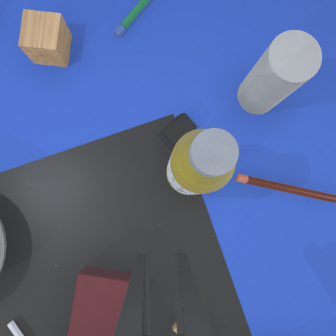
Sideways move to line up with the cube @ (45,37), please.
left by 11.1 centimeters
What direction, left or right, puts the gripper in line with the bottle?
right
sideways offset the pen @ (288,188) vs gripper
right by 13.9 centimeters
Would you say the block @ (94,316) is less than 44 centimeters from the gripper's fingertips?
yes
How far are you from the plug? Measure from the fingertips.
roughly 21.0 centimeters
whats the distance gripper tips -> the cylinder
roughly 19.5 centimeters
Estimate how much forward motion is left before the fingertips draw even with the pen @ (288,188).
roughly 16.8 centimeters
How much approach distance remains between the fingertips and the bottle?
roughly 7.8 centimeters
